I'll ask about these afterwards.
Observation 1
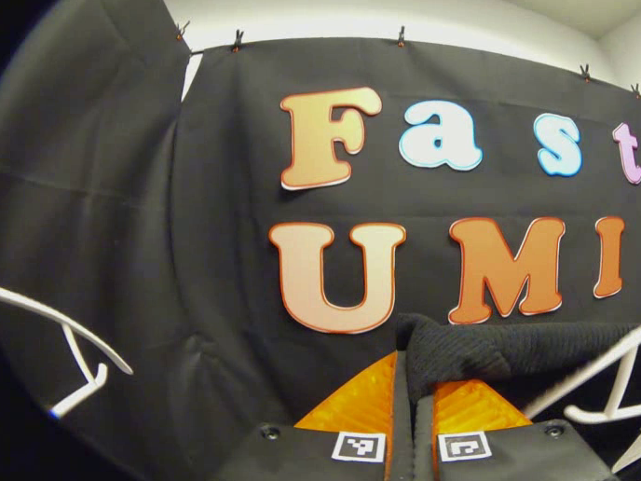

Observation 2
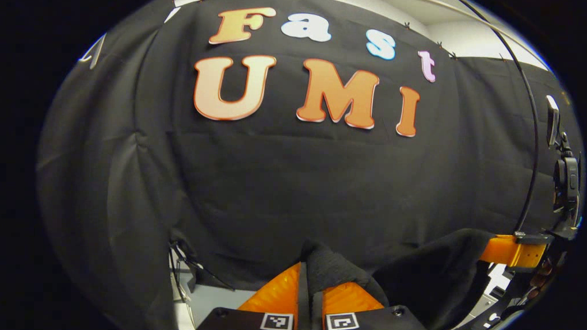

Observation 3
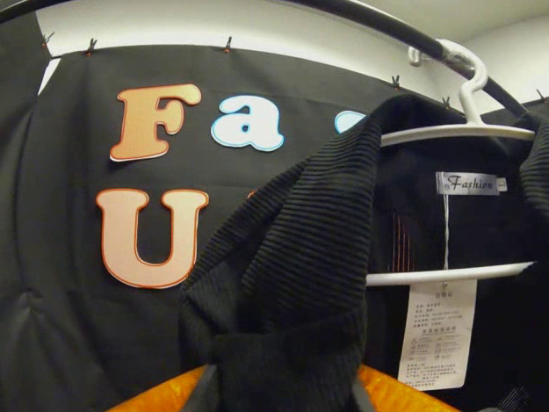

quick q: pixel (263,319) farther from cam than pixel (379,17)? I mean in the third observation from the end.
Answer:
no
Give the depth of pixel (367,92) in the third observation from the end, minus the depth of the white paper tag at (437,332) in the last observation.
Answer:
59.2 centimetres
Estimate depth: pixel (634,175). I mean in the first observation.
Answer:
about 58.4 centimetres
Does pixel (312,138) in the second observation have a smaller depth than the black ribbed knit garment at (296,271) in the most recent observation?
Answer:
no
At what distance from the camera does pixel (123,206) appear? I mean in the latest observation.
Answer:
about 67.3 centimetres
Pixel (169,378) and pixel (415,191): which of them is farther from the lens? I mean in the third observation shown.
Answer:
pixel (169,378)
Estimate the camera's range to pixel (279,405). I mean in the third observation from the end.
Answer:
about 73.1 centimetres
